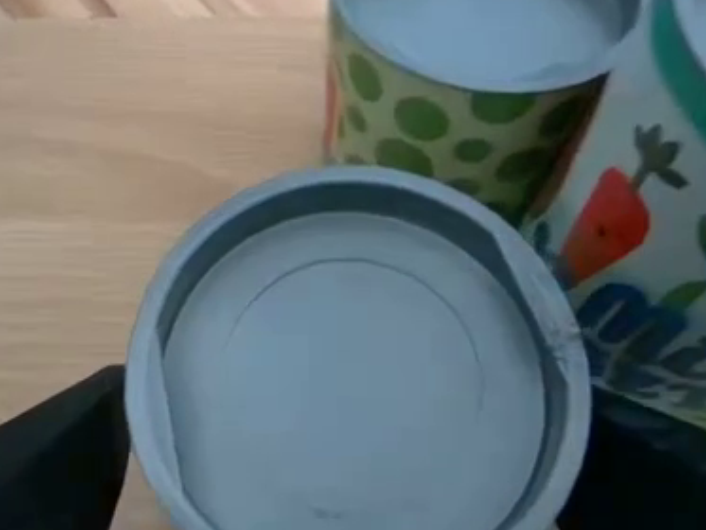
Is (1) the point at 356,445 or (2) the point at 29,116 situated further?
(2) the point at 29,116

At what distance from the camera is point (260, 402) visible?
89 mm

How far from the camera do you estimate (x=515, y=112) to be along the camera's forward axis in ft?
0.393

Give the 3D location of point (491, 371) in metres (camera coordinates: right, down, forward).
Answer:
(0.020, 0.016, 0.093)

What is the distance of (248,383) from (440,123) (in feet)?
0.211

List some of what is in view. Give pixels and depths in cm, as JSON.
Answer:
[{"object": "red-labelled can", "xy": [358, 392], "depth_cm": 9.1}]

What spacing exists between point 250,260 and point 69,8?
40.9 cm

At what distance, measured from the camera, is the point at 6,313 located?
14.6 cm

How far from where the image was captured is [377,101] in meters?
0.126

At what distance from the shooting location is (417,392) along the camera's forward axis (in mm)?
91

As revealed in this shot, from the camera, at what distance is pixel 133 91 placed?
0.183 m

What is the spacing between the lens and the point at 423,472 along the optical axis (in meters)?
0.087

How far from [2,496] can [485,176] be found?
108mm

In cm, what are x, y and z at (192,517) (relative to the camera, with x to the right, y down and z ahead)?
(-2.1, 3.2, 7.6)

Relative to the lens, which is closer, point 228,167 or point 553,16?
point 553,16

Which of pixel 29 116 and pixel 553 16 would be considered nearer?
pixel 553 16

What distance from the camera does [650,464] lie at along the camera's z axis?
0.080 metres
